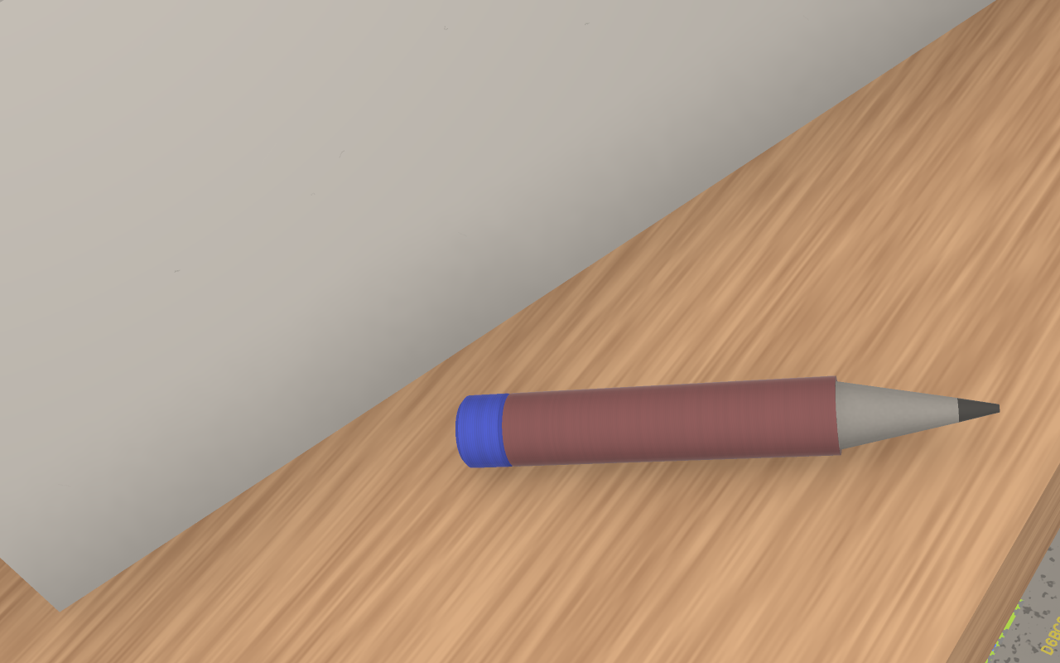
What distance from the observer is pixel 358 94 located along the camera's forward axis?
0.755ft

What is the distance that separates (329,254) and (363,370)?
3.3 cm

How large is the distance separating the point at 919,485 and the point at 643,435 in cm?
5.2

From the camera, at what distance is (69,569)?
255 mm

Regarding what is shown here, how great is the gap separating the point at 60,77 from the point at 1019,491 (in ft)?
0.600

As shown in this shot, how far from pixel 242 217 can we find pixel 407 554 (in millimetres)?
76

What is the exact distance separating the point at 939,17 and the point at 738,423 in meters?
0.141

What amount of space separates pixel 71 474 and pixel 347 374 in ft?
0.199

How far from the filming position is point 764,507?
0.230m

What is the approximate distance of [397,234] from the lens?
0.830 ft

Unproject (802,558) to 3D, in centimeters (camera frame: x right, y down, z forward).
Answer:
(5.0, 4.2, 22.0)

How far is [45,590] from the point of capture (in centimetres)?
25.5

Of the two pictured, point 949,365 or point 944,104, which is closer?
point 949,365

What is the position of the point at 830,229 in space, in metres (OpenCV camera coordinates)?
(0.069, -0.024, 0.275)

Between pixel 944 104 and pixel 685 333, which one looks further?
pixel 944 104

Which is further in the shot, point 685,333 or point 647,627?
point 685,333

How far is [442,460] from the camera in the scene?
0.260 m

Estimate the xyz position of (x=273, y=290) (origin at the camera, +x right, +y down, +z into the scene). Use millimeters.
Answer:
(-52, -8, 244)

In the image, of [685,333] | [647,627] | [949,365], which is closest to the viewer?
[647,627]

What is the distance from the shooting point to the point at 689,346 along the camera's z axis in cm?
26.2

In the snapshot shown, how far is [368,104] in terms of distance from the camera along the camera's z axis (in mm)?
232

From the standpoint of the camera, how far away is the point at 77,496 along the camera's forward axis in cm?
24.6

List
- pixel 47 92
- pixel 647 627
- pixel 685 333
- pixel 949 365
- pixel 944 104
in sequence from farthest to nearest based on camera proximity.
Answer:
pixel 944 104
pixel 685 333
pixel 949 365
pixel 647 627
pixel 47 92
